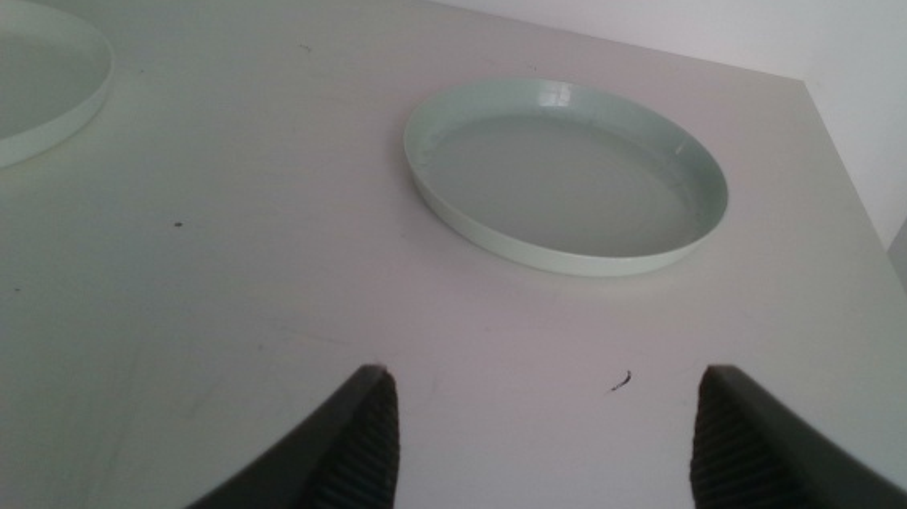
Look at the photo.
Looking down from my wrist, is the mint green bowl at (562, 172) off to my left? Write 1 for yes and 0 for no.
0
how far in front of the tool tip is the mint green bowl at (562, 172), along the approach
roughly 31.3 centimetres
